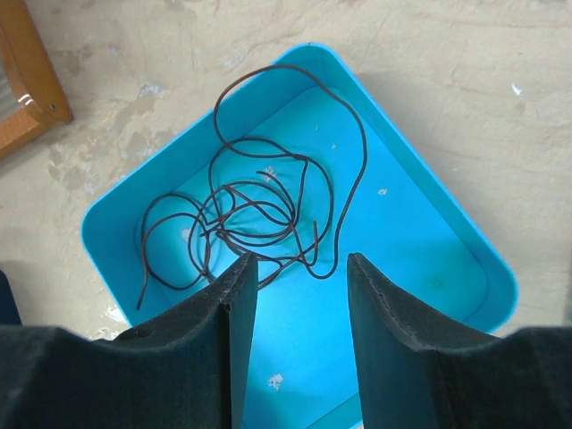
> Depth estimate for the surface at (430, 61), please. I need it in centimeters. Tell me briefly.
Around 25.8cm.
> Depth estimate for the surface at (214, 379), please. I need it in centimeters. Tell me briefly.
Around 7.9cm.
> Depth estimate for the surface at (118, 70), please. I need it in centimeters. Tell me briefly.
Around 30.9cm.
> Depth estimate for the surface at (94, 260), please. I need it in centimeters. Tell me briefly.
Around 22.9cm.
> Depth estimate for the surface at (103, 182), please. I need it in centimeters. Tell me briefly.
Around 30.0cm.
> Depth estimate for the surface at (281, 318), please. I need it in centimeters. Tell me briefly.
Around 25.8cm.
